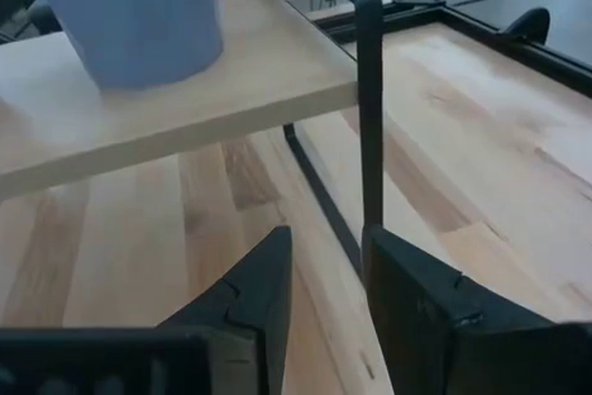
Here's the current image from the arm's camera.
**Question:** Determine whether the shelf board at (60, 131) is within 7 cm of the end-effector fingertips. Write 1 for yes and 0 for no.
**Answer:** 0

